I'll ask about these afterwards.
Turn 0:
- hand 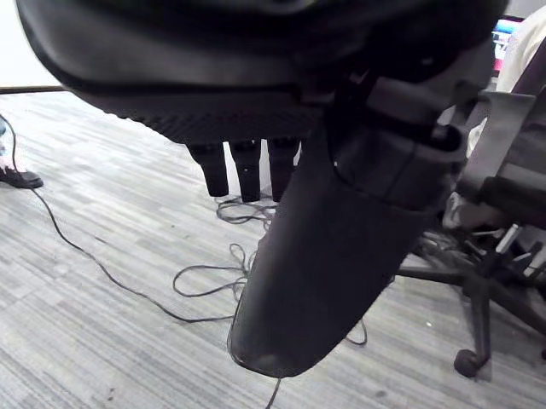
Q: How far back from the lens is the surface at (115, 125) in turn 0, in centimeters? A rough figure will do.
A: 207 cm
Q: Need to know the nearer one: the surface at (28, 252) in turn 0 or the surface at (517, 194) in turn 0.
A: the surface at (517, 194) in turn 0
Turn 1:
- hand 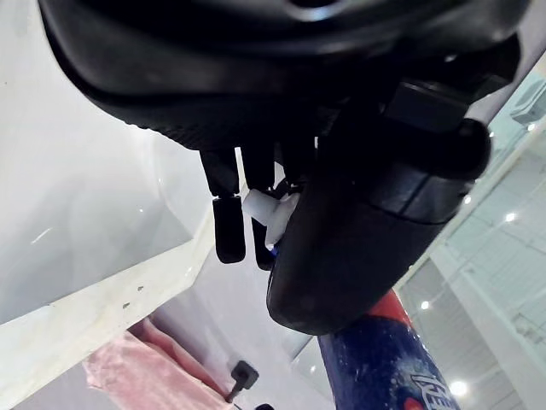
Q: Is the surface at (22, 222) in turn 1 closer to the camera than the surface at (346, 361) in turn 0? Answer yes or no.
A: yes
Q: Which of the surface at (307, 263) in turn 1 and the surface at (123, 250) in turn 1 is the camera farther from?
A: the surface at (123, 250) in turn 1
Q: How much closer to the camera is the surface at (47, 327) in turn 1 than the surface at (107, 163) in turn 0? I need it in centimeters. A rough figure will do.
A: 118 cm
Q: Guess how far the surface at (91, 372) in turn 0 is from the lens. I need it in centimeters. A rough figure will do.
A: 61 cm
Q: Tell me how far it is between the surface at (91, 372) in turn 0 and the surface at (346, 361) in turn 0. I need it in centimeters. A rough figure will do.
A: 66 cm
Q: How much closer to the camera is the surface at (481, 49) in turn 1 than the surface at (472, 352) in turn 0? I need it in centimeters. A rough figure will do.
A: 74 cm
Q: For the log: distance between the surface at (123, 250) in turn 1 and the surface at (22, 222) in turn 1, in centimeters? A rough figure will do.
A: 12 cm
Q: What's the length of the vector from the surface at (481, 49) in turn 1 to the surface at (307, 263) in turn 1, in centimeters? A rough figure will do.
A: 5 cm
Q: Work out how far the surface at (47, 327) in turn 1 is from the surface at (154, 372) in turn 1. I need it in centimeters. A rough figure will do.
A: 45 cm
